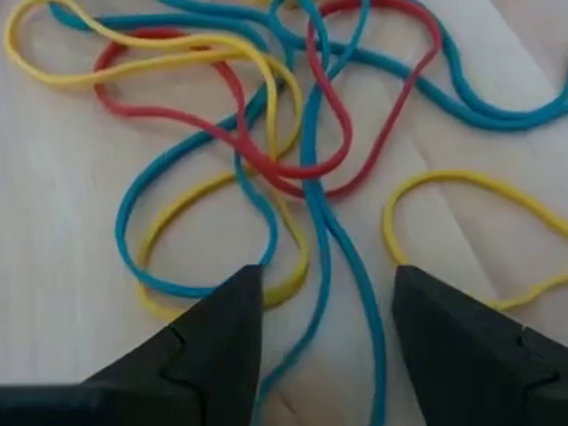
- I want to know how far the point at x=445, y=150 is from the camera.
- 5 inches.
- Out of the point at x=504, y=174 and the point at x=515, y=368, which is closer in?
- The point at x=515, y=368.
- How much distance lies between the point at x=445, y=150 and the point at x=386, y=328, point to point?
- 2 inches.
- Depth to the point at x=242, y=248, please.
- 4 inches.
